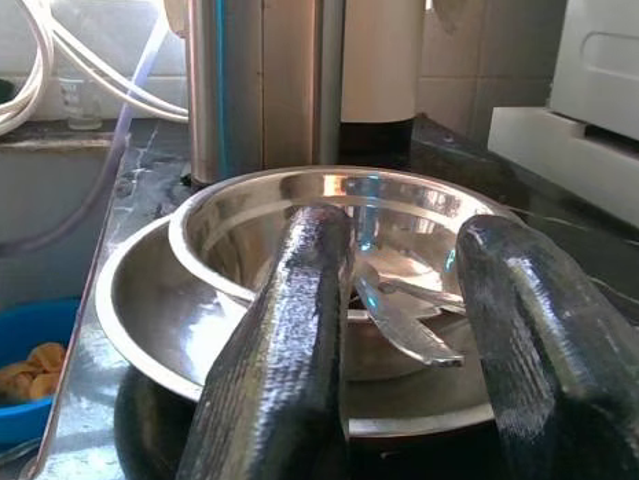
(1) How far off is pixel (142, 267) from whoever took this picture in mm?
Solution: 240
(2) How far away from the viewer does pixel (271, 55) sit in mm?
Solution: 354
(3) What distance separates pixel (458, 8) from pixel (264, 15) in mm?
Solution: 226
